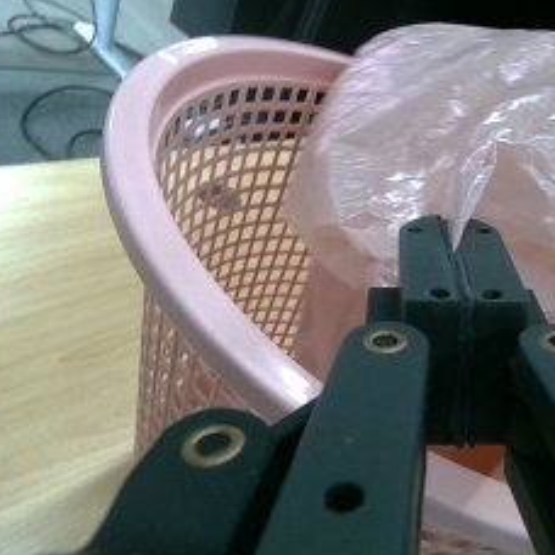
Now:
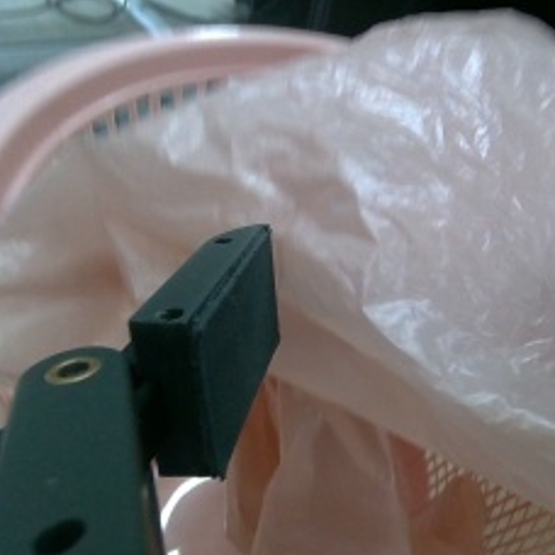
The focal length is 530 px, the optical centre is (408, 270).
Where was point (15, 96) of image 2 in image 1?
[162, 57]
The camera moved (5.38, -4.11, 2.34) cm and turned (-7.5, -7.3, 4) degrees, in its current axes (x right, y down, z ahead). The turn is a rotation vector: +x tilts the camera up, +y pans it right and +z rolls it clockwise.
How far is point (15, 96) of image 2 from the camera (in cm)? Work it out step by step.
In image 1: (162, 57)
Lens distortion: small
With the camera's turn undone = (162, 57) rotated by (7.5, 7.3, -4) degrees = (211, 1)
Parallax in x = 211 − 15 = 196 px
Pixels from centre = 211 − 408 = -197 px
Depth = (focal length × move right − pixels from centre × move ahead) ÷ parallax = (530 × 5.38 − (-197) × 2.34) ÷ 196 = (2851.4 − (-460.98)) ÷ 196 = 3312.38 ÷ 196 = 16.9 cm
